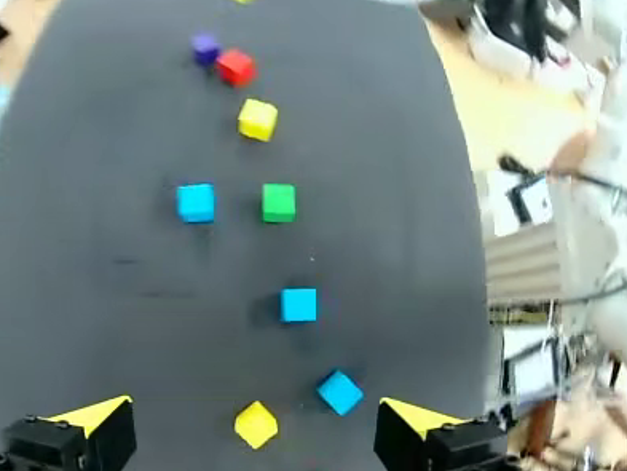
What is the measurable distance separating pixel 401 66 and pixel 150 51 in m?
0.358

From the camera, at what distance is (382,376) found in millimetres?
332

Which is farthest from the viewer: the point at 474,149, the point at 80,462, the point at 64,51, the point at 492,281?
the point at 474,149

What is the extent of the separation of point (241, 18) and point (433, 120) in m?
0.312

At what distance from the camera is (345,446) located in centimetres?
30.8

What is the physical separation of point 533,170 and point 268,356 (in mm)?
1642

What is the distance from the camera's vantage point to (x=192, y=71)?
387 millimetres

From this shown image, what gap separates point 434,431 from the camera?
2.80 inches

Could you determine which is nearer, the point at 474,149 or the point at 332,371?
the point at 332,371

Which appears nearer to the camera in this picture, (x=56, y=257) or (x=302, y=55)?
(x=56, y=257)

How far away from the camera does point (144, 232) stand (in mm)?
327

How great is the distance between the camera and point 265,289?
1.095ft

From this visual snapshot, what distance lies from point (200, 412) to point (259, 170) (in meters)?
0.268

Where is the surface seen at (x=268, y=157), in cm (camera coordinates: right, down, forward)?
(-4.8, -8.9, 37.0)

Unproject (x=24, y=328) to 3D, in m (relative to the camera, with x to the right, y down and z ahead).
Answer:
(-0.333, 0.099, 0.272)

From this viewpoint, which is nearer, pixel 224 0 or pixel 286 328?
pixel 286 328

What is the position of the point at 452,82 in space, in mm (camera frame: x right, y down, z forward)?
(691, -747, 1411)

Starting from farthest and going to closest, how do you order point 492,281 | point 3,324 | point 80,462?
point 492,281 > point 3,324 > point 80,462

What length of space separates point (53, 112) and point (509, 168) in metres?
1.573

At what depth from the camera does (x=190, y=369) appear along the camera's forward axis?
30.1cm

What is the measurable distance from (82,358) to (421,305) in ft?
1.254

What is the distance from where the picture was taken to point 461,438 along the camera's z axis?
0.215 ft

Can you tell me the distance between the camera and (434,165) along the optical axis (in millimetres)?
406
